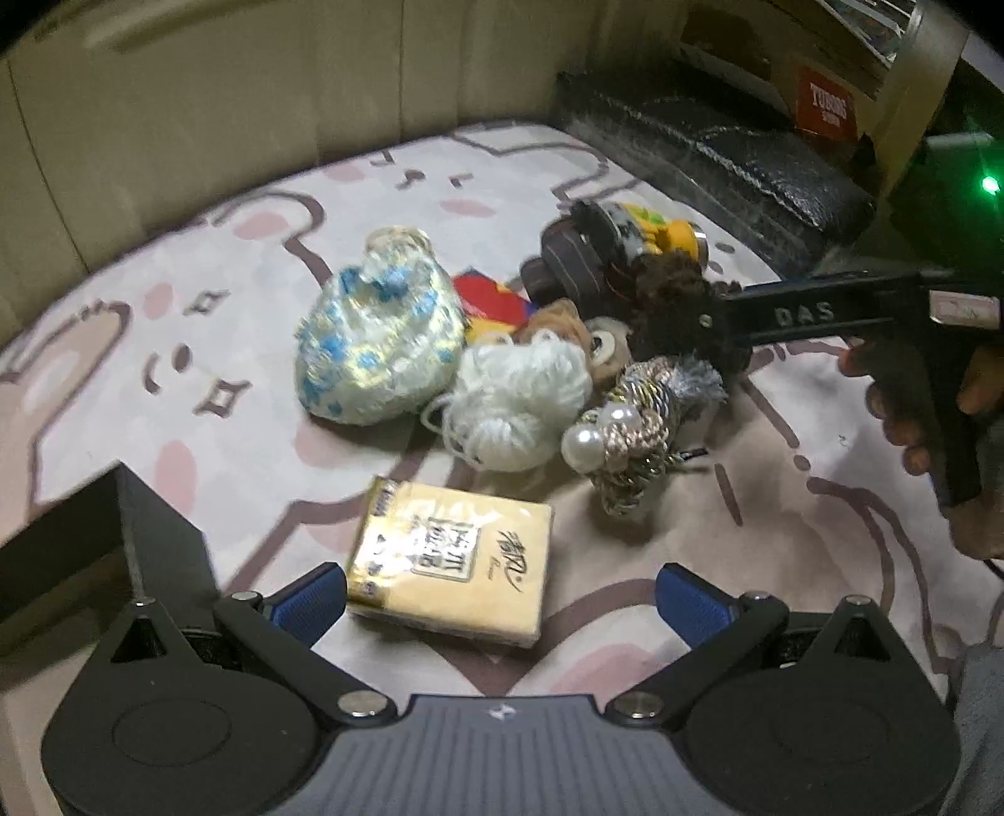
Q: Please tell me the depth of the gold tissue pack at [440, 559] as seen from the camera.
A: Roughly 16.3 cm.
Q: For a 12 cm opening, is the gold tissue pack at [440, 559] narrow enough?
A: Yes.
Q: Estimate the true distance between the gold tissue pack at [440, 559] and the red card at [827, 120].
A: Roughly 80.3 cm.
